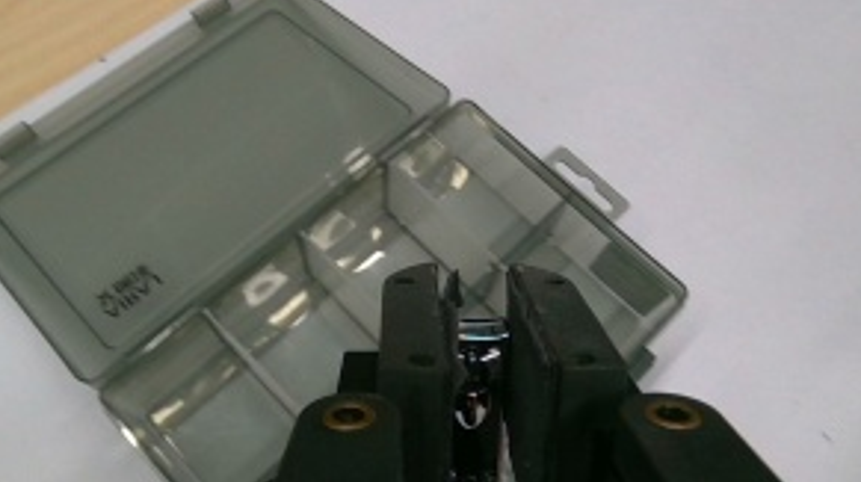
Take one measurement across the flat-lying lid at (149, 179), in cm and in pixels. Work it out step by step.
Actual size ≈ 19.8 cm
Edges: (12, 288), (347, 25)
Size in pixels = √((347 − 12)² + (288 − 25)²) = 426 px
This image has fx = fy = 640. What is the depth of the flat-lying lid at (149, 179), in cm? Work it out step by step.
Depth = focal length × actual size / size in pixels = 640 × 19.8 / 426 = 29.7 cm
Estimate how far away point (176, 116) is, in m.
0.308
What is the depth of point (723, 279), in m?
0.312
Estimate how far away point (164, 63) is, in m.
0.317
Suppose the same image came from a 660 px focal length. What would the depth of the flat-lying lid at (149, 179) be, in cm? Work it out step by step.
Depth = focal length × actual size / size in pixels = 660 × 19.8 / 426 = 30.7 cm
